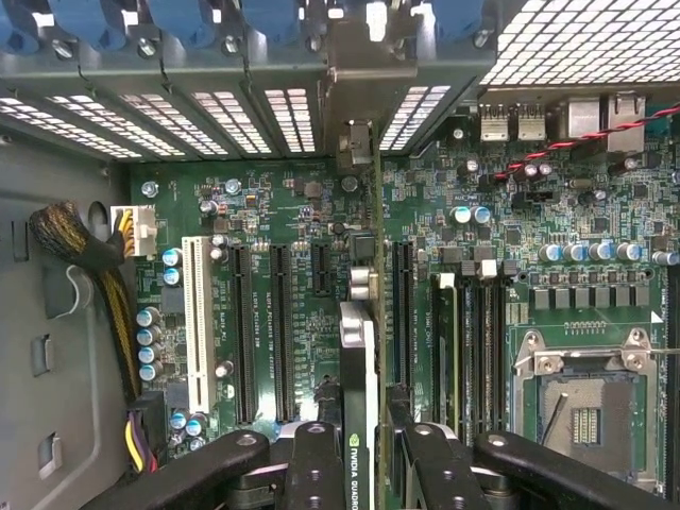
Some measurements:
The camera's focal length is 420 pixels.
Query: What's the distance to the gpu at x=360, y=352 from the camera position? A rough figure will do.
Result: 0.14 m.
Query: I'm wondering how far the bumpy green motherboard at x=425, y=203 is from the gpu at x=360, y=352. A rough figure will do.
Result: 0.10 m.
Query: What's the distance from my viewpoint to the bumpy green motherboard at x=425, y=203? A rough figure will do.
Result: 0.21 m.
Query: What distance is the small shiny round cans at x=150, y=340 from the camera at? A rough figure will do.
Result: 0.21 m.
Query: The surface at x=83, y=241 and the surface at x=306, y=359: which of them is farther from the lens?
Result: The surface at x=306, y=359.
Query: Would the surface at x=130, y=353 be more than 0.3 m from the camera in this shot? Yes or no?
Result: No.
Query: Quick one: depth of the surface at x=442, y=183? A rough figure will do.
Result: 0.21 m.
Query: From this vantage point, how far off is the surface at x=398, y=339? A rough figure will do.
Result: 0.21 m.
